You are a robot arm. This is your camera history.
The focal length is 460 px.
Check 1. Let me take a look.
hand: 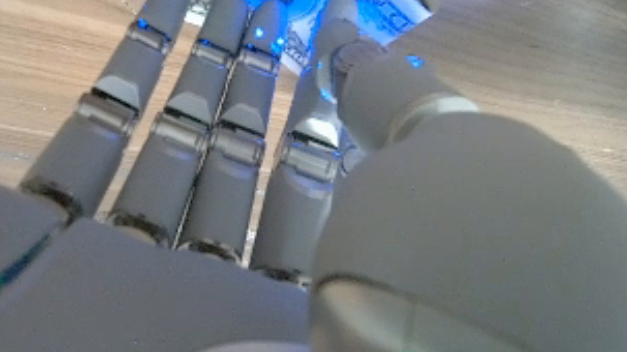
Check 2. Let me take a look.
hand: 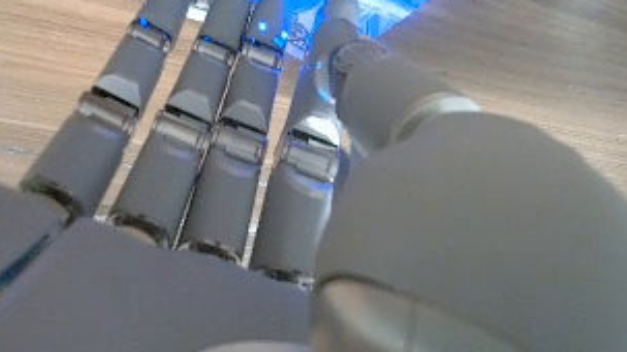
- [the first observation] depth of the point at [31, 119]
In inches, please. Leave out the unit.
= 9.6
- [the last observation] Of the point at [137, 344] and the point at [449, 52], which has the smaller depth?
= point at [137, 344]
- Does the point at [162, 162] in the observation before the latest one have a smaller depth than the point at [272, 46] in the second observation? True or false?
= True
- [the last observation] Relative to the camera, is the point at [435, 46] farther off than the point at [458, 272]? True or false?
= True
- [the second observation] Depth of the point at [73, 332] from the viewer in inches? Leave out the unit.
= 2.3
